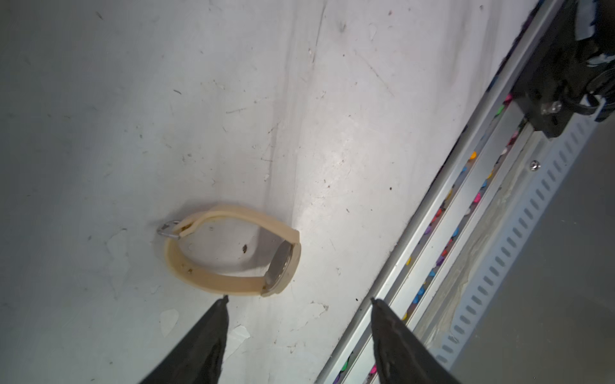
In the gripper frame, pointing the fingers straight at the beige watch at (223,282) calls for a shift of 5.0 centimetres to the left and 2.2 centimetres down.
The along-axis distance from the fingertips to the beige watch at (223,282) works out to 3.5 centimetres.
